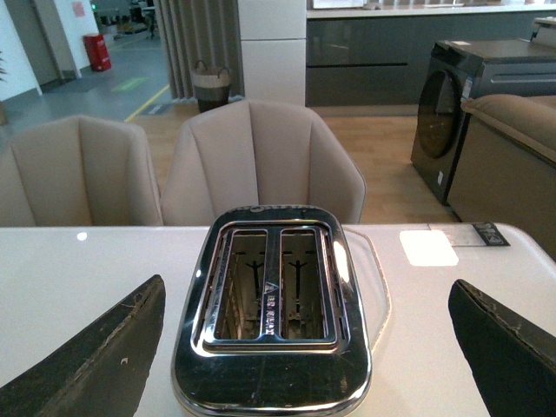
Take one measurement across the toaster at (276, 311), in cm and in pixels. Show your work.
Real size ≈ 15.1 cm
Endpoints: (182, 311), (363, 311)
Apparent size = 363 − 182 = 181 px
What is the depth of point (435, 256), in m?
0.631
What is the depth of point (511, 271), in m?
0.598
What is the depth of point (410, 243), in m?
0.663
